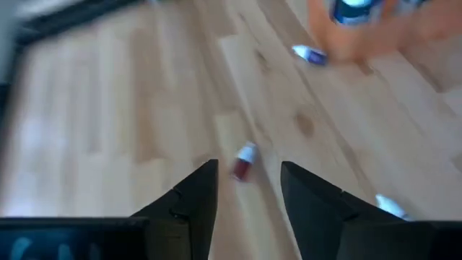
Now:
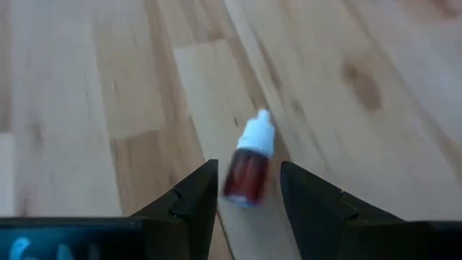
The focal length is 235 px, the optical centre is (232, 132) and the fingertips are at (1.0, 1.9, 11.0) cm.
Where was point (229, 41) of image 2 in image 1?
[238, 109]
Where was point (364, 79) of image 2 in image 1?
[305, 120]
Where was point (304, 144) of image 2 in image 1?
[272, 159]
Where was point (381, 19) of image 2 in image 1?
[321, 84]
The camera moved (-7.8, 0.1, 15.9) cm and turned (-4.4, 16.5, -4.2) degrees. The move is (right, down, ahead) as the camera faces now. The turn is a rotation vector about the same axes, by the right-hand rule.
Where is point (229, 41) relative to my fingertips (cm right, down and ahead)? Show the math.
Same point in image 1: (238, 109)
Lens distortion: small
Without the rotation = (238, 109) rotated by (4.4, -16.5, 4.2) degrees = (171, 87)
Parallax in x = 171 - 229 = -58 px
Pixels from centre = 171 - 232 = -61 px
Depth = (focal length * move right - pixels from centre * move ahead) / parallax = (235 * (-7.8) - (-61) * 15.9) / (-58) = (-1833 - (-969.9)) / (-58) = -863.1 / (-58) = 14.9 cm
Right of the camera = (x - centre x) * depth / focal length = (229 - 232) * 14.9 / 235 = -0.2 cm
Down from the camera = (y - centre y) * depth / focal length = (41 - 132) * 14.9 / 235 = -5.8 cm
From the fingertips = (right, down, depth) - fingertips = (-0.2, -5.8, 14.9) - (1.0, 1.9, 11.0) = (-1.2, -7.7, 3.9) cm
Would the fingertips close on that exact spot? no
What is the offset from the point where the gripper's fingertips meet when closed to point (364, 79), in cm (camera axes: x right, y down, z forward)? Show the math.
Same point in image 1: (305, 120)
Lens distortion: small
Without the rotation = (305, 120) rotated by (4.4, -16.5, 4.2) degrees = (237, 105)
Parallax in x = 237 - 364 = -127 px
Pixels from centre = 237 - 232 = 5 px
Depth = (focal length * move right - pixels from centre * move ahead) / parallax = (235 * (-7.8) - 5 * 15.9) / (-127) = (-1833 - 79.5) / (-127) = -1912.5 / (-127) = 15.1 cm
Right of the camera = (x - centre x) * depth / focal length = (364 - 232) * 15.1 / 235 = 8.5 cm
Down from the camera = (y - centre y) * depth / focal length = (79 - 132) * 15.1 / 235 = -3.4 cm
From the fingertips = (right, down, depth) - fingertips = (8.5, -3.4, 15.1) - (1.0, 1.9, 11.0) = (7.5, -5.3, 4.1) cm
Would the fingertips close on that exact spot? no
